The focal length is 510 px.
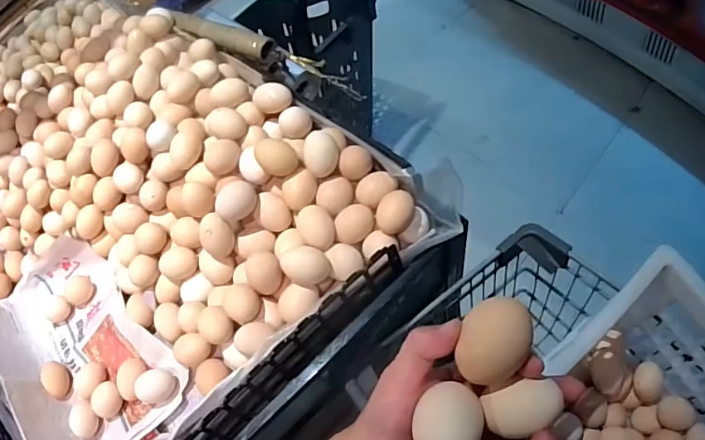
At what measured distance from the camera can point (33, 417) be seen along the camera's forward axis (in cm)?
53.8

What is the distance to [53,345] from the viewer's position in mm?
647

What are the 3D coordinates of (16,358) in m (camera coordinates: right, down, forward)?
(-0.483, 0.192, 0.596)

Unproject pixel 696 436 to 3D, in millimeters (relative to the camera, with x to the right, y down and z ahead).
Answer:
(428, 259, 483)

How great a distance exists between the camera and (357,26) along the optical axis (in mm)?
1161

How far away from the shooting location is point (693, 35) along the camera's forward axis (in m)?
1.236

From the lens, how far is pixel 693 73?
1.357 meters

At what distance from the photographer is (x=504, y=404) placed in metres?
0.273

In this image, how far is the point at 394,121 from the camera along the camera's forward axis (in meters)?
1.685

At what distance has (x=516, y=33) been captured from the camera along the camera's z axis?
1781 millimetres

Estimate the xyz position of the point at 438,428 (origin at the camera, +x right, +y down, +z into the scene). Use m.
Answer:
(0.048, 0.115, 0.263)

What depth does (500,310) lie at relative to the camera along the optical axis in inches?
10.34
